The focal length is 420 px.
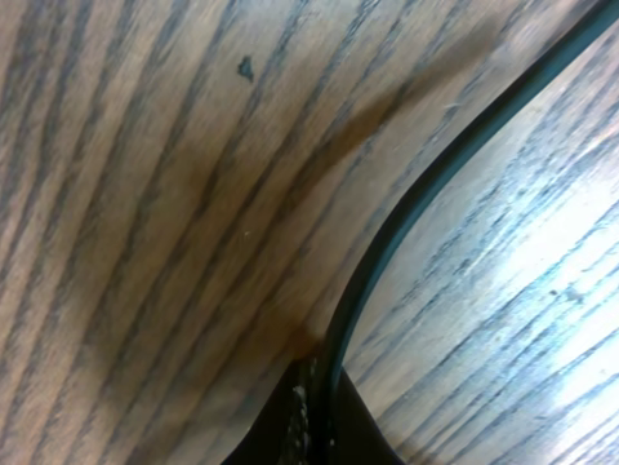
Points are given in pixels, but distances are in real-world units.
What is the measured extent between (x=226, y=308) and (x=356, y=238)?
0.033m

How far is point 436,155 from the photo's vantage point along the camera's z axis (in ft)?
0.261

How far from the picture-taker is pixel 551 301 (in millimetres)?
88

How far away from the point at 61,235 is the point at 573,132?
0.342 feet

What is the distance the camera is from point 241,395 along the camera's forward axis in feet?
0.327

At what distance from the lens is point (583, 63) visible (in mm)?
73

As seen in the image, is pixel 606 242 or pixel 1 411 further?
pixel 1 411

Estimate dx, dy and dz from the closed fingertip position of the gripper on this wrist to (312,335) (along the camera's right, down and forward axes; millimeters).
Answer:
(-1, -11, -2)

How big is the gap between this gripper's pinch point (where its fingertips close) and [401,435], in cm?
2.7

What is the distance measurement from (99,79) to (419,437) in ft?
0.344

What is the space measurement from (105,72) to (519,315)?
0.097m

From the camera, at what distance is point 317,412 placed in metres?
0.076

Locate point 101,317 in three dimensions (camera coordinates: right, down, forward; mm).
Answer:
(-47, 19, 95)

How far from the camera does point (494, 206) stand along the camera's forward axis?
0.082 metres

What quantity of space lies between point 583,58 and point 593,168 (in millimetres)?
20

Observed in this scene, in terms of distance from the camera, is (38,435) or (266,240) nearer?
(266,240)

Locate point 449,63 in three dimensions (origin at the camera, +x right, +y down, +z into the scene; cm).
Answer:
(2.5, -3.0, 7.4)

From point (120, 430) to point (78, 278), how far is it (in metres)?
0.042

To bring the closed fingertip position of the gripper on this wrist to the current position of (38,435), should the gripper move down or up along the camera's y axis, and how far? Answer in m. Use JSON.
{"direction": "down", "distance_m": 0.018}

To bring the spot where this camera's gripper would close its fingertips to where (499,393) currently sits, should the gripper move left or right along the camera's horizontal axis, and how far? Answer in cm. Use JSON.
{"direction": "right", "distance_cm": 4.2}

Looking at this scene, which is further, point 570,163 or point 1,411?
point 1,411

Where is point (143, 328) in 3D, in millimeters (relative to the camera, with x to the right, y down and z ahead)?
(-37, 22, 95)

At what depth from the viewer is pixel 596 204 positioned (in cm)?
8.0

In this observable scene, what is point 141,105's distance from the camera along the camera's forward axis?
0.080 meters

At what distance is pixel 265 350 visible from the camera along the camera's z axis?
9.5 cm
